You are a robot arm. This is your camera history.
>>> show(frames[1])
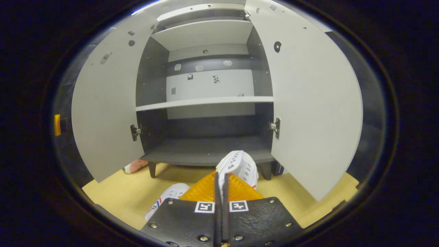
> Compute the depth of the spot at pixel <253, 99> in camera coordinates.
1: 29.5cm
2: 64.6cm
1
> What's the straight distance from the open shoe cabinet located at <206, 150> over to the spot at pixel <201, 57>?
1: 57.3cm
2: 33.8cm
1
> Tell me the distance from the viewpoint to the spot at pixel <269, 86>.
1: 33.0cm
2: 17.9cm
1
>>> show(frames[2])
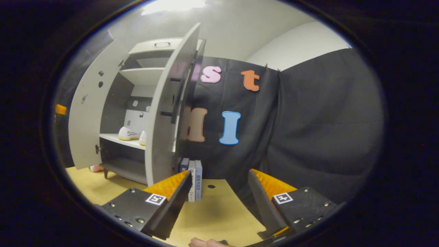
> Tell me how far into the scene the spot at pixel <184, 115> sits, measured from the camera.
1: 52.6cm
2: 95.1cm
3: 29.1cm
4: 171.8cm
1
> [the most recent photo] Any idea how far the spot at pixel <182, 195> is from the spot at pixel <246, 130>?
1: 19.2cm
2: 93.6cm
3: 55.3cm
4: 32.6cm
2
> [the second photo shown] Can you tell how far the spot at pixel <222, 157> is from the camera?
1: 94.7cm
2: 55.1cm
1
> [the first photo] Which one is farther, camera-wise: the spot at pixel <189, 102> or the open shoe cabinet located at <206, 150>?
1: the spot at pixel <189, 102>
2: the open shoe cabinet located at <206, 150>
2
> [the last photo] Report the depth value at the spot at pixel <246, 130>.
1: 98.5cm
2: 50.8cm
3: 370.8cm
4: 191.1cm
1
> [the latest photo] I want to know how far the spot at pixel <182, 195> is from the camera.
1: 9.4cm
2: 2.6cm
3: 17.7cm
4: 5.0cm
1
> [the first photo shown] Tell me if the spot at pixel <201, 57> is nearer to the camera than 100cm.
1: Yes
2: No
1
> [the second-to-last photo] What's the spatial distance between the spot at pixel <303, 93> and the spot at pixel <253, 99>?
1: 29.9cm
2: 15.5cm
2
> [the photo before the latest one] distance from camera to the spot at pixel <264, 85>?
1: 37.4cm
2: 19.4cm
1
